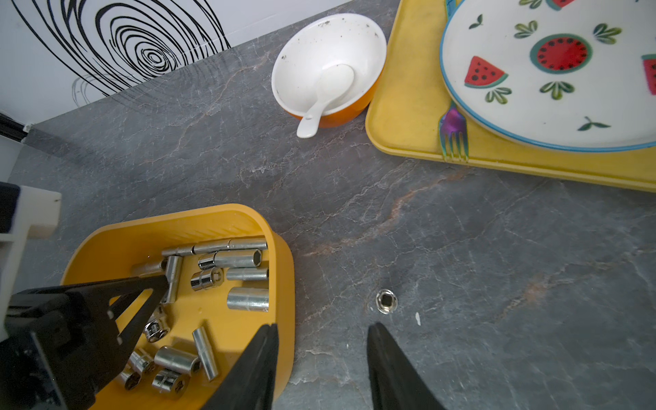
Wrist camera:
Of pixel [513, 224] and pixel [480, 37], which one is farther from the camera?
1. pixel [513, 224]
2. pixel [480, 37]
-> 2
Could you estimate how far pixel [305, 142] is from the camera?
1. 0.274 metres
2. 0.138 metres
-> 1
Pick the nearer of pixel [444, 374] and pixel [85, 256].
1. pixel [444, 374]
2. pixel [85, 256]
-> 1
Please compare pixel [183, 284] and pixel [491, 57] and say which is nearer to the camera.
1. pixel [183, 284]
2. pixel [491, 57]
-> 2
